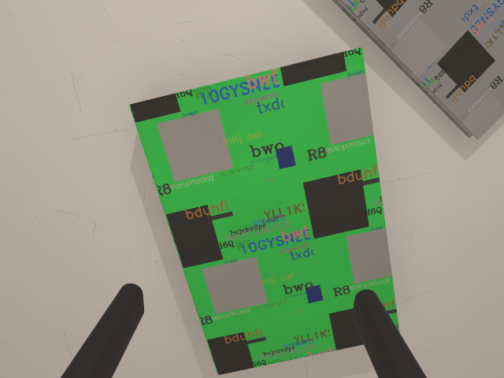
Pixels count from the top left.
How should the TCP move, along its own three axes, to reach the book near <273, 206> in centimeters? Positive means right and down and forward. -> [1.5, -2.0, 7.3]
What is the distance that the fingertips are from the spot at <426, 371> in centimeters? -> 23.2
Shift the hand to face the spot at <138, 208>: how much over and up or down in centimeters? Use signs: + is right and down. -> [-8.2, -1.0]
Relative to where the hand is now, is the spot at <335, 112> left or right? -> right
